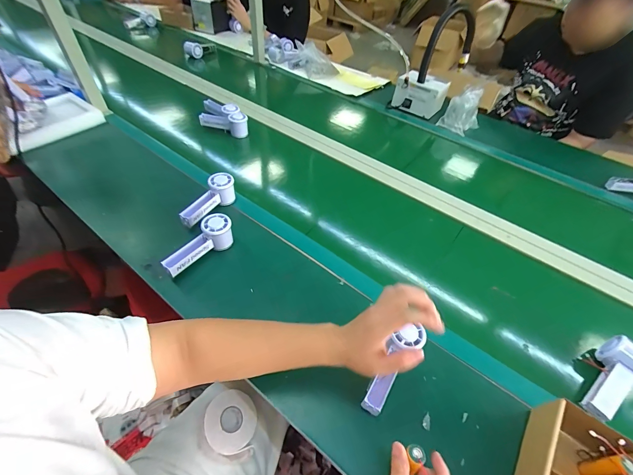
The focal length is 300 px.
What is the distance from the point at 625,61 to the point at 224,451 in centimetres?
164.7

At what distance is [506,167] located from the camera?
52.79 inches

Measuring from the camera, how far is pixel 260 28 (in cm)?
128.3

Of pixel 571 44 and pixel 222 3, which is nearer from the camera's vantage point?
pixel 571 44

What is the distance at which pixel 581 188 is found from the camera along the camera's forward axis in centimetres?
93.2

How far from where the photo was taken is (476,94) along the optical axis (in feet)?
3.479

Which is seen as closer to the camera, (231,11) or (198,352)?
(198,352)

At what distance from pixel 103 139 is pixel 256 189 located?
0.672m

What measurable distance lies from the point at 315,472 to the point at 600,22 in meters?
1.843

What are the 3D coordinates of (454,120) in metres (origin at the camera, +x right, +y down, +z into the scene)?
(0.497, -0.423, 1.084)

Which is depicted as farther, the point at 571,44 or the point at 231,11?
the point at 231,11

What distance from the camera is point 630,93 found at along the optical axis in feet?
3.587

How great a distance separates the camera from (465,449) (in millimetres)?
428

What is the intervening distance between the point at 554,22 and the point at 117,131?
1.684 m

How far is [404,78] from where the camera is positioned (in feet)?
3.667

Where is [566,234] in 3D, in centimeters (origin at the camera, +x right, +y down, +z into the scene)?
(106.0, -1.3, 127.0)

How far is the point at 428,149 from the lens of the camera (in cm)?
132.6

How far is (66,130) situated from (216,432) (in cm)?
94.2

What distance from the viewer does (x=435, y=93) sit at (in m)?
1.092

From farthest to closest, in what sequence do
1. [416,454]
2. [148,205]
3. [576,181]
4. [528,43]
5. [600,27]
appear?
[528,43] → [600,27] → [576,181] → [148,205] → [416,454]

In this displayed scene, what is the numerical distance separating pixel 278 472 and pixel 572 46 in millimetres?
1869

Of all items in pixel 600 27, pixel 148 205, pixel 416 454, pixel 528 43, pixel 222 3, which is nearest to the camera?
pixel 416 454

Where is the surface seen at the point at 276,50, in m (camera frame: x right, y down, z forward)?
(-0.197, -0.916, 1.471)
